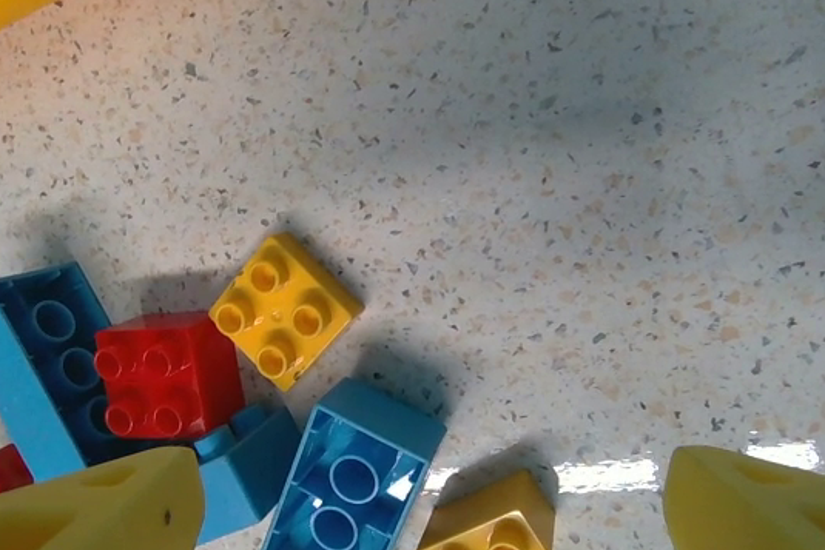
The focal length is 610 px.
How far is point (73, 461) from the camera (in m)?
0.162
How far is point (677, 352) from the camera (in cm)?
14.6
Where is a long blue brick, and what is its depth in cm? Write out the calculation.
Location: (336, 507)
Opposite edges: (285, 483), (400, 529)
Size in the image = √((400 - 285)² + (529 - 483)²) = 124 px
True size ≈ 3.1 cm
Depth = focal length · true size / size in the image = 610 · 3.1 / 124 = 15.2 cm
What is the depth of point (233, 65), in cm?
16.5
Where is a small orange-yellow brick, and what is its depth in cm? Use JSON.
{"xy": [484, 538], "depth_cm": 14.7}
